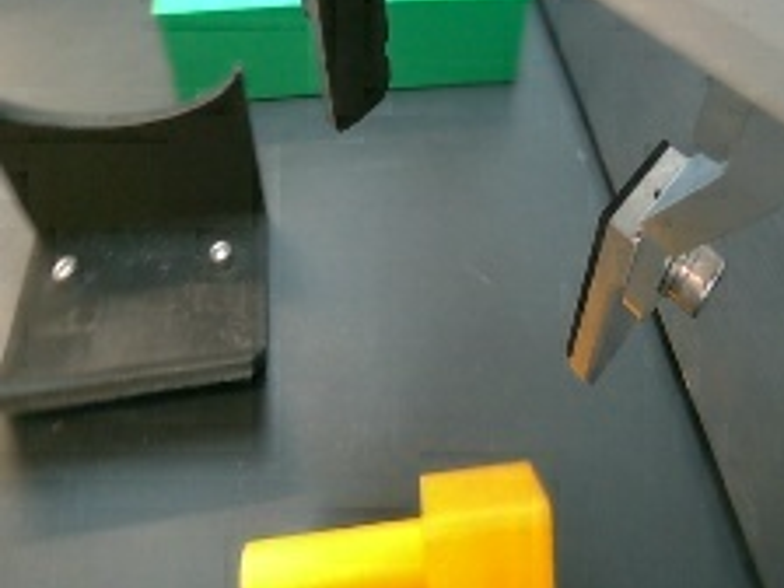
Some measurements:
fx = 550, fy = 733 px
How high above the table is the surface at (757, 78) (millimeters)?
Approx. 193 millimeters
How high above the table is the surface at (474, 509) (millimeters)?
Approx. 66 millimeters
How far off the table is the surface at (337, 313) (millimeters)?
Approx. 0 millimeters
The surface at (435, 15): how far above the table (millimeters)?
Approx. 41 millimeters
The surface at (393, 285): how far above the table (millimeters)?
Approx. 0 millimeters
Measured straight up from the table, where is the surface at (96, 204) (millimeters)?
Approx. 22 millimeters
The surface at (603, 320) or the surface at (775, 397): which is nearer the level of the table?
The surface at (775, 397)
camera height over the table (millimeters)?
Approx. 230 millimeters
